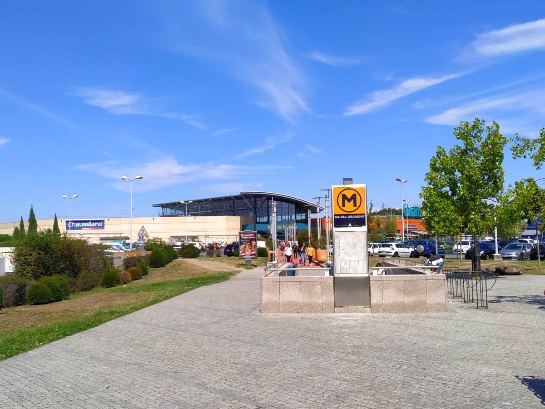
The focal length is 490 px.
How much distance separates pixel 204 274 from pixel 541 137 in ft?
65.1

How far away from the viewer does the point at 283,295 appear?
39.5 feet

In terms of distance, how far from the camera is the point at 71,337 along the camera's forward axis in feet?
32.7

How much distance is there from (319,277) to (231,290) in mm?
7026

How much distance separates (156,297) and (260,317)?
6119mm

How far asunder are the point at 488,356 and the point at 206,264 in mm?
28414

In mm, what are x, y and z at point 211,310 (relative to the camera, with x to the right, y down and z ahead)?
(-1622, 2815, 13000)

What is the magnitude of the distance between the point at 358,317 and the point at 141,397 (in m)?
6.35

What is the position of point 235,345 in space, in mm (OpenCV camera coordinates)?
(-666, 2498, 8703)

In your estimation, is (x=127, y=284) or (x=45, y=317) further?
(x=127, y=284)

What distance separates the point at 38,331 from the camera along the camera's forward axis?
36.7 ft

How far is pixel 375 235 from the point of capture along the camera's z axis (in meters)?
59.4

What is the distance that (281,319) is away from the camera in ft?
37.0

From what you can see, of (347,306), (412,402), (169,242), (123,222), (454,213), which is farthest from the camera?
(123,222)

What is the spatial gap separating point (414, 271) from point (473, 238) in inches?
403

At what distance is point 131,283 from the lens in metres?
27.6

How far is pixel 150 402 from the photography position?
5.73 m

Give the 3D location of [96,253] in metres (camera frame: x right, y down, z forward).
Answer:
(-10.33, 2.87, 28.75)

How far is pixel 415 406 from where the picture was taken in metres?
5.41

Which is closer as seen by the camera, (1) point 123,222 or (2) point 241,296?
(2) point 241,296

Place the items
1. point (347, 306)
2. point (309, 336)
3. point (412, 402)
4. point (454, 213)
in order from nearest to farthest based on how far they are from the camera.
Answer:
1. point (412, 402)
2. point (309, 336)
3. point (347, 306)
4. point (454, 213)

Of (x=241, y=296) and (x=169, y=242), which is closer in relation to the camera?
(x=241, y=296)

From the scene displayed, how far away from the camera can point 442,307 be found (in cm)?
1167
